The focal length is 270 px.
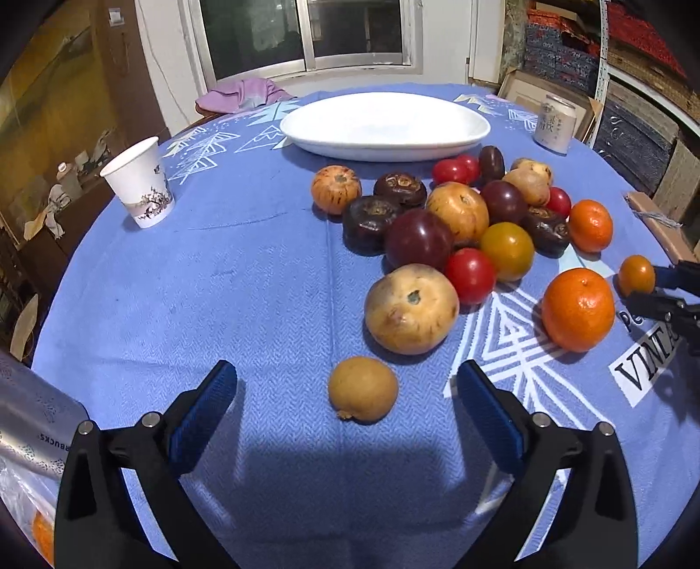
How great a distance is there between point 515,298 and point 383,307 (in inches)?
3.66

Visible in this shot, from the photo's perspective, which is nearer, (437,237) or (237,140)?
(437,237)

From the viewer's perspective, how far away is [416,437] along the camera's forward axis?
0.337 ft

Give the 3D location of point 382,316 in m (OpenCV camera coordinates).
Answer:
(0.016, 0.012, 0.114)

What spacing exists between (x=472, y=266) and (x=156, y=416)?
0.151 meters

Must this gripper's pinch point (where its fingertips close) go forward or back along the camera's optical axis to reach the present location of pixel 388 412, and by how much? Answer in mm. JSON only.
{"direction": "back", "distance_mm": 25}

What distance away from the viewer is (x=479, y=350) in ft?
0.414

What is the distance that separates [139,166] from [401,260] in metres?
0.254

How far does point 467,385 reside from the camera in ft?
0.318

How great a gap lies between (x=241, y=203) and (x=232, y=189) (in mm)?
39

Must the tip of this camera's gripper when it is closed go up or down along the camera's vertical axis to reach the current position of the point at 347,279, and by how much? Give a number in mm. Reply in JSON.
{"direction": "up", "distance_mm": 41}

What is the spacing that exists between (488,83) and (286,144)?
61.32 inches

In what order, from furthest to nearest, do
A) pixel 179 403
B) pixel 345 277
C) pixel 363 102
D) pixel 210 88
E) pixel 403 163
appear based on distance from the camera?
pixel 210 88
pixel 363 102
pixel 403 163
pixel 345 277
pixel 179 403

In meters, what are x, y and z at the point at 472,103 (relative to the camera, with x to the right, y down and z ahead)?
(0.256, -0.374, 0.405)

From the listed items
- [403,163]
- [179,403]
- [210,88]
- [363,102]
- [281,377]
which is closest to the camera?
[179,403]

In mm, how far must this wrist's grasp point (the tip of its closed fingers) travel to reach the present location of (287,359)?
30

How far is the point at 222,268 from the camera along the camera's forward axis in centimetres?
17.7

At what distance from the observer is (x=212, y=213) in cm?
22.5

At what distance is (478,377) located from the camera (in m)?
0.091

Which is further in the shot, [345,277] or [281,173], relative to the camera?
[281,173]

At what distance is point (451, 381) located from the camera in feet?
0.386

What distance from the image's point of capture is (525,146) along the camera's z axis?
0.294 m

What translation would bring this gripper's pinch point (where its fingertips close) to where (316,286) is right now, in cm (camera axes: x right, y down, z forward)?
(-1.8, -3.6, 3.0)

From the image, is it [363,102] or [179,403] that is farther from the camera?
[363,102]

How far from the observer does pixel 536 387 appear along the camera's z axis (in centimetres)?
10.7

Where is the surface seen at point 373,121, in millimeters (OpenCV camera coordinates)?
(39, -235, 326)

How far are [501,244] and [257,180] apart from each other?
0.233m
